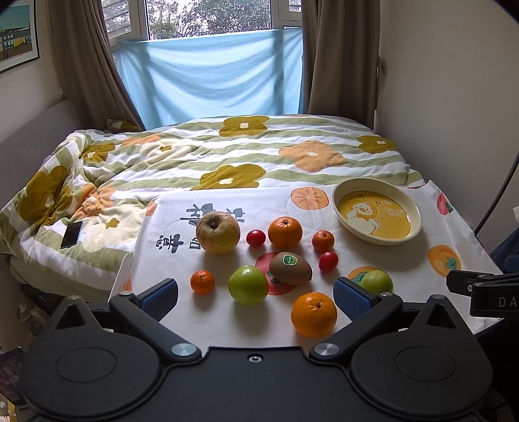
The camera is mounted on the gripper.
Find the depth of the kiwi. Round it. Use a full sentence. The camera sees the kiwi at a depth of 34 centimetres.
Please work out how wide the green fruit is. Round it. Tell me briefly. The green fruit measures 5 centimetres across.
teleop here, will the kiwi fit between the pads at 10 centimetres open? yes
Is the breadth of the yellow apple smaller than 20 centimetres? yes
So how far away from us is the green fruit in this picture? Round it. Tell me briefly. The green fruit is at a depth of 31 centimetres.
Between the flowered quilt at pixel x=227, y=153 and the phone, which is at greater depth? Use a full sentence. Of the flowered quilt and the phone, the more remote from the camera is the flowered quilt.
